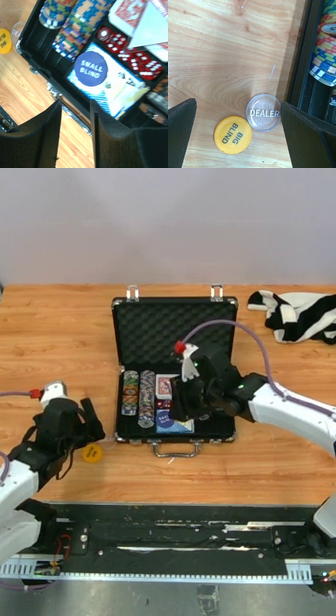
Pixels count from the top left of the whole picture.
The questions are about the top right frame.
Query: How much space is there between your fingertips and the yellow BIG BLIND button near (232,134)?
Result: 6.1 centimetres
